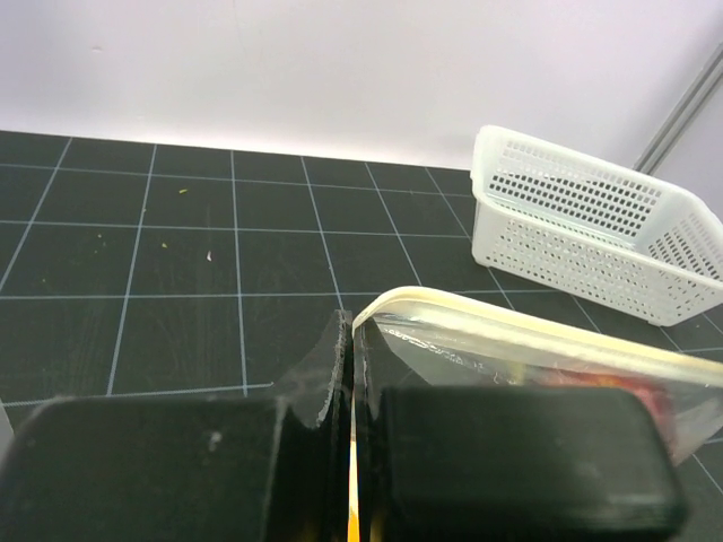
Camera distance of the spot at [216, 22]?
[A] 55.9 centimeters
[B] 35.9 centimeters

[A] 55.9 centimeters

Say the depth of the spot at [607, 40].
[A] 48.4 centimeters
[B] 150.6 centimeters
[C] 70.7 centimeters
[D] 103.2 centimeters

[C] 70.7 centimeters

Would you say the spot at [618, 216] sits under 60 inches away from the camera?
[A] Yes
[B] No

[A] Yes

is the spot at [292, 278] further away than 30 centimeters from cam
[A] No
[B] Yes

[B] Yes

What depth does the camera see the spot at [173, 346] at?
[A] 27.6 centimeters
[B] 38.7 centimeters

[B] 38.7 centimeters

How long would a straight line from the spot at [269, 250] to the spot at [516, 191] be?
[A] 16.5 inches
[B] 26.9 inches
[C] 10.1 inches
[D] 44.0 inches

[A] 16.5 inches

